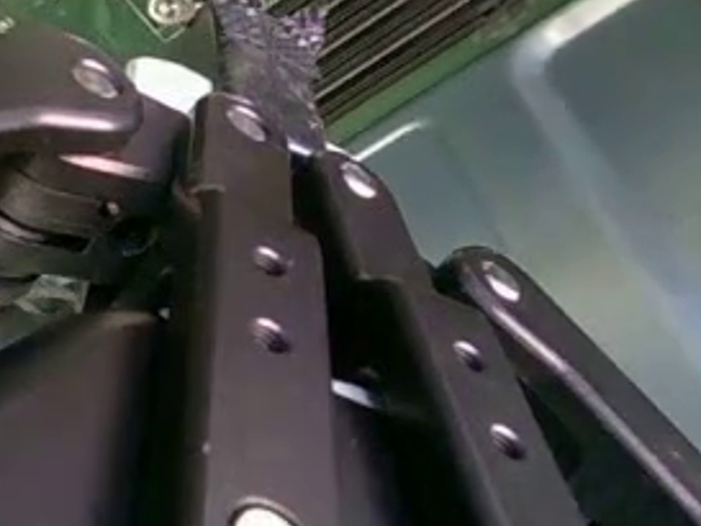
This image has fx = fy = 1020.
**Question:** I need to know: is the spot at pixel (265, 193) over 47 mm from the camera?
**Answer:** yes

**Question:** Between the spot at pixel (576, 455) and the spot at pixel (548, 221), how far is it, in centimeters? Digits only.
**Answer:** 12.5

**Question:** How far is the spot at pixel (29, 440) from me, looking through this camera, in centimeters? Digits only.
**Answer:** 7.0

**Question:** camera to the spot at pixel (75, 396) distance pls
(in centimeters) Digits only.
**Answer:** 7.6

